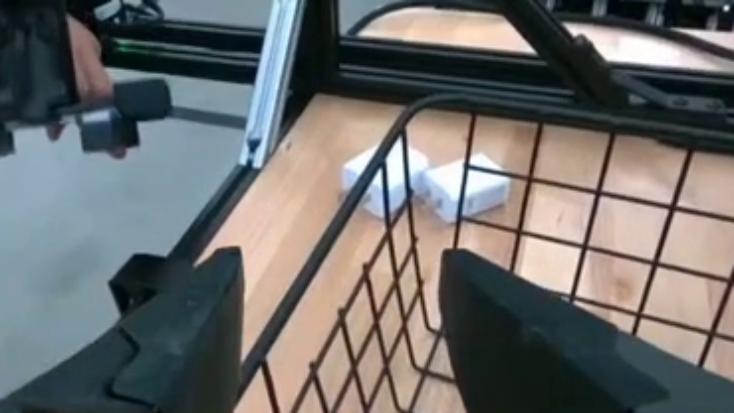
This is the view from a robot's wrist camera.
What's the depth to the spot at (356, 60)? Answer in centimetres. 55.2
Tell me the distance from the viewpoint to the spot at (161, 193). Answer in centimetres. 177.9
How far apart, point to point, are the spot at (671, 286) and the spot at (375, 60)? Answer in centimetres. 28.4
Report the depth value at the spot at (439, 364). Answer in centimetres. 34.3
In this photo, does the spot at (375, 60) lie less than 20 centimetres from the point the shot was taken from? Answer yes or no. No
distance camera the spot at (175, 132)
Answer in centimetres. 201.7
